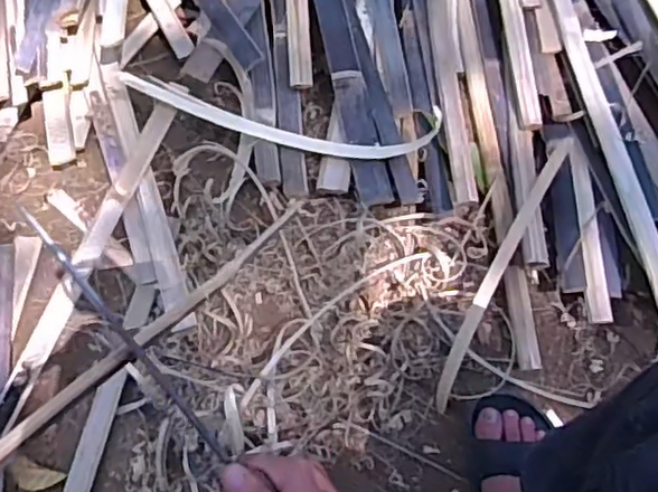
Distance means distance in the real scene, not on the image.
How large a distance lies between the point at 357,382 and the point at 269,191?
0.258m

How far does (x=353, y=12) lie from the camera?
0.942m

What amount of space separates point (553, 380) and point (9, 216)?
0.727 meters

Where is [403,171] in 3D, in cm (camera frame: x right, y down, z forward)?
(9.1, -9.1, 83.3)

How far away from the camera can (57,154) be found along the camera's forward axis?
868 mm

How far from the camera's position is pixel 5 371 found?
31.38 inches

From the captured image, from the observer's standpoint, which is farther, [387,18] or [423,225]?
[387,18]

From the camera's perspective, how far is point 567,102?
0.863 metres

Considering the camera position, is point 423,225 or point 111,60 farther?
point 111,60

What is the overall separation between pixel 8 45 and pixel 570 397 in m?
0.858

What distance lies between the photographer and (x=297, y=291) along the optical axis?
0.820m

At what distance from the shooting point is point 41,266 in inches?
33.78

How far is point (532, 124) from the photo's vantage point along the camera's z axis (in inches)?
33.14

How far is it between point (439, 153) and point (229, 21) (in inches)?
12.63

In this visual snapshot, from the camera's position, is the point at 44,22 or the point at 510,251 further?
the point at 44,22

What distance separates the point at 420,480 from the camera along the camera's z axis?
0.769 meters

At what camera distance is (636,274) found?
0.805m

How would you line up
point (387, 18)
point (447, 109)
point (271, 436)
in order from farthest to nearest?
point (387, 18)
point (447, 109)
point (271, 436)

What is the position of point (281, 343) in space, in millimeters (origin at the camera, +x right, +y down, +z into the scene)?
(-54, 112, 778)

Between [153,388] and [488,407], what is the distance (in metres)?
0.380

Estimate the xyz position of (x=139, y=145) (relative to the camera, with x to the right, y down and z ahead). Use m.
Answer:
(-0.240, -0.127, 0.861)

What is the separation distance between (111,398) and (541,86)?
65.3 cm

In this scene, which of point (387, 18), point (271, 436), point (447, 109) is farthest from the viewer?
point (387, 18)
